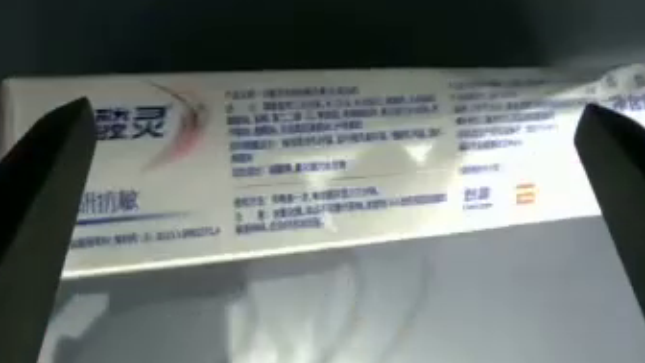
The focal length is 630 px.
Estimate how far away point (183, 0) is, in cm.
20.6
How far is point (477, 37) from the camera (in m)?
0.230
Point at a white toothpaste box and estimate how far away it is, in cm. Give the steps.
Pixel: (258, 166)
Opposite edges: (365, 69), (370, 242)
Size in the image = √((370 − 365)² + (242 − 69)²) = 173 px
True size ≈ 4.1 cm
Distance from the camera = focal length × true size ÷ size in the image = 630 × 4.1 ÷ 173 = 14.9 cm
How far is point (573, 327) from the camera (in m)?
0.220
